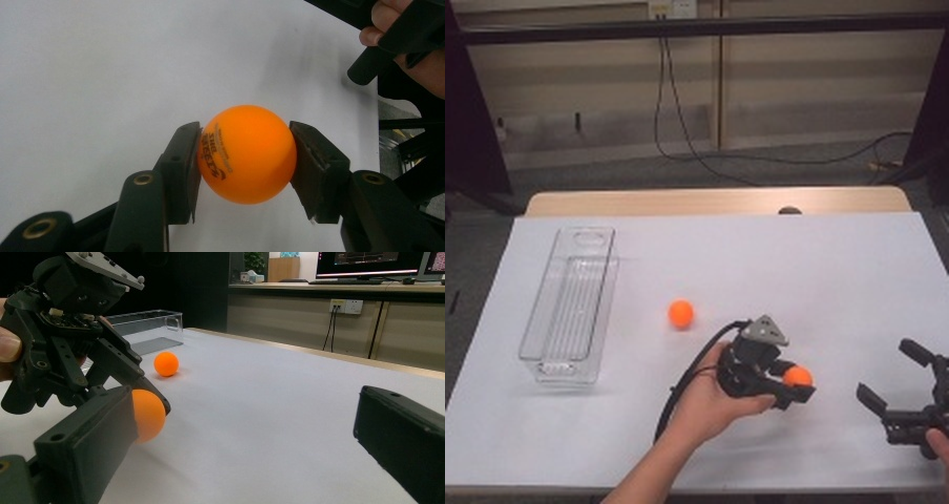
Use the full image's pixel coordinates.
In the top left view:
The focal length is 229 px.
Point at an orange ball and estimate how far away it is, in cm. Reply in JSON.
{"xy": [247, 153], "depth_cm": 6.9}
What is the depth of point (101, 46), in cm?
17.9
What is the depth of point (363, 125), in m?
0.221
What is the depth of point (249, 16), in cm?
26.3
